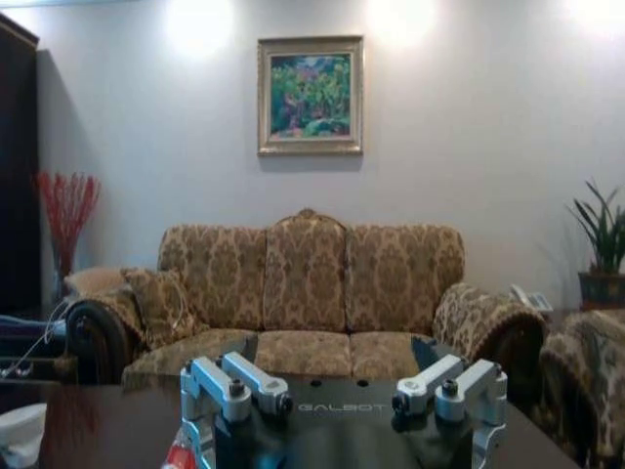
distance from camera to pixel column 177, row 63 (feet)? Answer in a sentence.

The distance from the camera to pixel column 177, row 63 is 8.0 ft.

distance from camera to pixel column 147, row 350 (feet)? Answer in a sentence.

The distance from the camera to pixel column 147, row 350 is 5.2 ft.

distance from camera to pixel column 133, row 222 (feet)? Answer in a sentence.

The distance from the camera to pixel column 133, row 222 is 8.0 ft.

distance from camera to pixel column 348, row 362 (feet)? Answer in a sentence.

The distance from the camera to pixel column 348, row 362 is 4.8 ft.

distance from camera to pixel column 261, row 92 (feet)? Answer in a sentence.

The distance from the camera to pixel column 261, row 92 is 7.7 ft.

